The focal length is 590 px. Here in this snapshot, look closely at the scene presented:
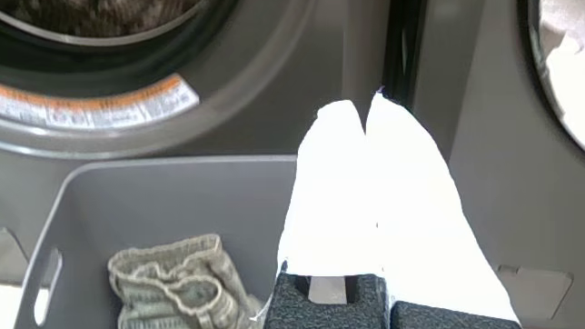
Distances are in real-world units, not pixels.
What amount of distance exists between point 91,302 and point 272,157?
0.27 meters

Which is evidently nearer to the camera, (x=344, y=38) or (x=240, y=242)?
(x=344, y=38)

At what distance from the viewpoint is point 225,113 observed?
2.058 feet

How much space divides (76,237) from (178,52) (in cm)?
23.4

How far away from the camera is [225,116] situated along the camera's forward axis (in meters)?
0.63

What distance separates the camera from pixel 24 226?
0.78 m

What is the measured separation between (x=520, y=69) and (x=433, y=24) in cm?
9.0

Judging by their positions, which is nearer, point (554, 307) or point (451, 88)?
point (451, 88)

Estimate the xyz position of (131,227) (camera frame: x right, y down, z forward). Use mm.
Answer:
(-193, 74, 715)

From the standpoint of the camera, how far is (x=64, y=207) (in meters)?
0.63

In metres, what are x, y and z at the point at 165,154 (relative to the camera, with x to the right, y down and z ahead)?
(-0.142, -0.012, 0.664)

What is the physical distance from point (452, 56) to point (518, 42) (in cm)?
6.1

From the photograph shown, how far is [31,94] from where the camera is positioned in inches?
26.24

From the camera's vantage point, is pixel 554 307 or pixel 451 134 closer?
pixel 451 134

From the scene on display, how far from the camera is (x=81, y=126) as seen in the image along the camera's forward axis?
0.68 metres

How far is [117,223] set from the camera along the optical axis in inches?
27.87

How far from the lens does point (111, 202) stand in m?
0.69

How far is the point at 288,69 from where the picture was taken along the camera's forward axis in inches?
22.88

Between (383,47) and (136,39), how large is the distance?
0.999 ft

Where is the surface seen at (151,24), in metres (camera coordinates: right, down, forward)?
(-0.177, -0.178, 0.740)

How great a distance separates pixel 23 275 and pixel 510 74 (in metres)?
0.71
